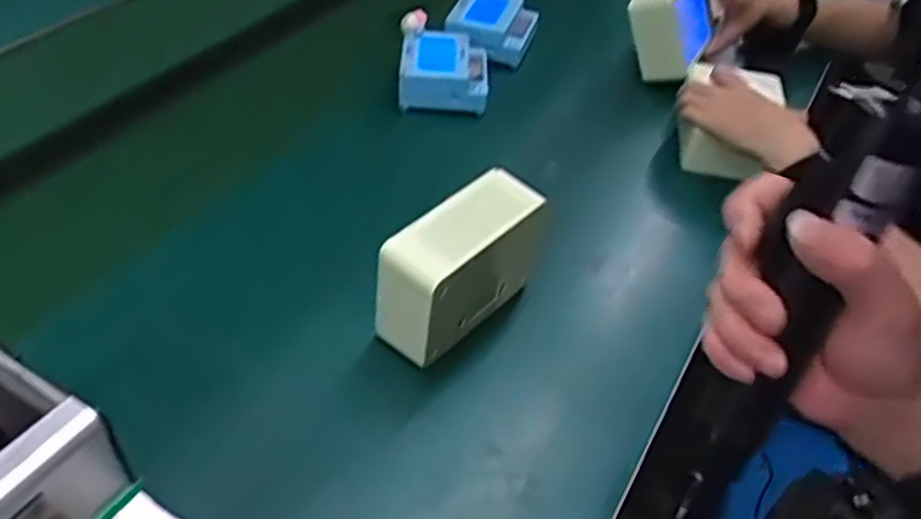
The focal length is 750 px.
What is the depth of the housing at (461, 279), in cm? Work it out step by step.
Edge pixels: (375, 332), (542, 195)
Real size ~ 17.1 cm
Size in the image = sqrt((542 - 375)**2 + (332 - 195)**2) = 216 px
Distance from the camera = focal length * real size / size in the image = 750 * 17.1 / 216 = 59.4 cm
